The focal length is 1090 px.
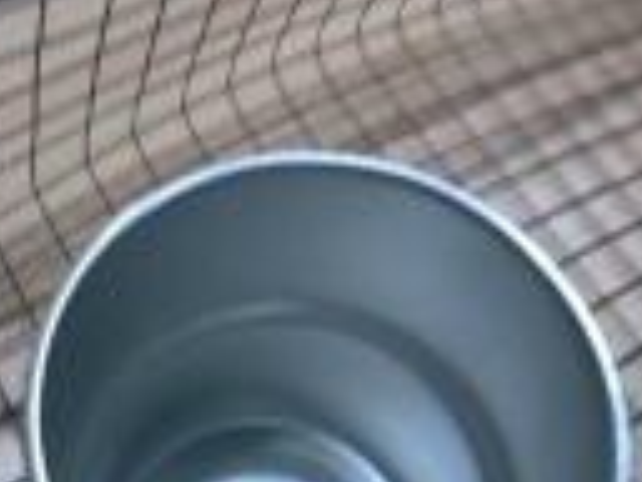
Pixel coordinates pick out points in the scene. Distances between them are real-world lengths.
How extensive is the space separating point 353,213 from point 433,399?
4.3 centimetres

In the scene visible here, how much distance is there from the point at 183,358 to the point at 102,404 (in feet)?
0.065

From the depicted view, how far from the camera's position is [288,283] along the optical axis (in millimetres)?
187

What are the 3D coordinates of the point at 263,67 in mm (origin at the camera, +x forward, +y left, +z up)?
(275, 14, 44)

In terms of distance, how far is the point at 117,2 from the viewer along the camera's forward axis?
0.279m

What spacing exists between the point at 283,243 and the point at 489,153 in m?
0.111

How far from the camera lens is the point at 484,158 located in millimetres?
274

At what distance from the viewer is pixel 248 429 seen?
0.223 m

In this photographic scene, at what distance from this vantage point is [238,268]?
180 mm

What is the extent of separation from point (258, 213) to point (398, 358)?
43mm

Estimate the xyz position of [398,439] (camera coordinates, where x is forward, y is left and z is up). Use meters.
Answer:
(0.211, -0.015, -0.038)

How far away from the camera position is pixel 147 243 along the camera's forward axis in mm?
160

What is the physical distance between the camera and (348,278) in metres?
0.185

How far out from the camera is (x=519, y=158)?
0.906ft

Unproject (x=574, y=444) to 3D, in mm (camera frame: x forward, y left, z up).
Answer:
(158, -36, -29)

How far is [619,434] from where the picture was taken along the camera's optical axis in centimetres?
14.3
